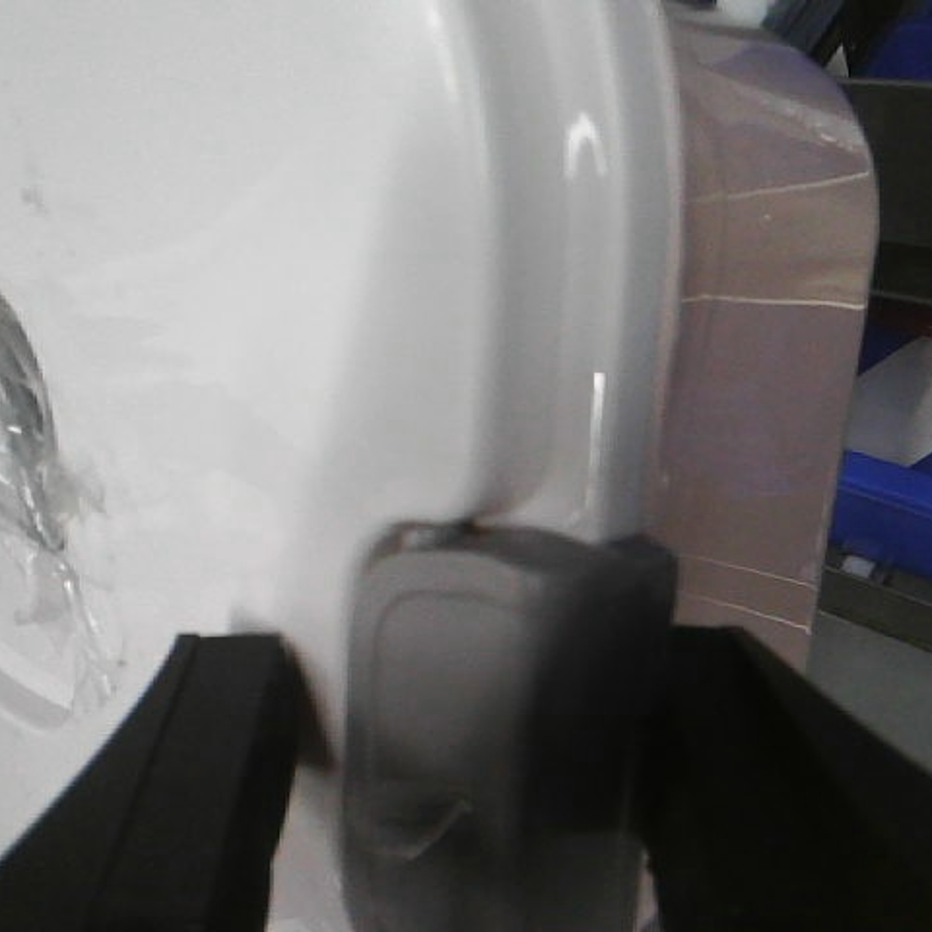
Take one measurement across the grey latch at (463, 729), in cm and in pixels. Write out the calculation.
Real size ≈ 2.9 cm
Endpoints: (346, 724), (641, 739)
Apparent size = √((641 − 346)² + (739 − 724)²) = 295 px
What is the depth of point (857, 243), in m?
0.167
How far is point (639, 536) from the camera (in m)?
0.091
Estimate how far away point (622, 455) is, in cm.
8.9
